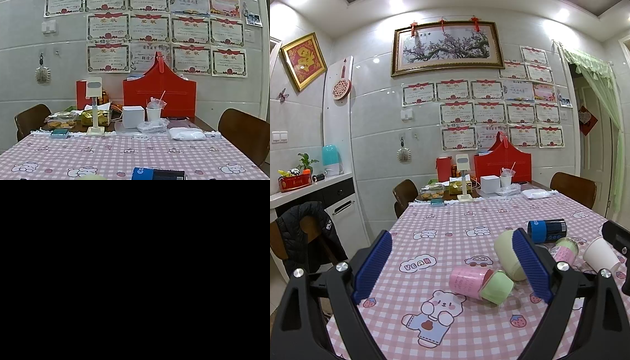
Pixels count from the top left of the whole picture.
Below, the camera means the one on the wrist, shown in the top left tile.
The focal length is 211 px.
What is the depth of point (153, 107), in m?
0.981
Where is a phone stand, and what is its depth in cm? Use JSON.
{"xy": [96, 108], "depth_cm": 88.7}
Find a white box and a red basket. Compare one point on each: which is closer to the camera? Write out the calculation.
White box: pixel (133, 116), depth ≈ 97.6 cm
Red basket: pixel (180, 97), depth ≈ 115.1 cm
Compare the depths: 97.6 < 115.1
Closer: white box
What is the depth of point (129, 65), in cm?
132.9
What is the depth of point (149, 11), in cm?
123.3
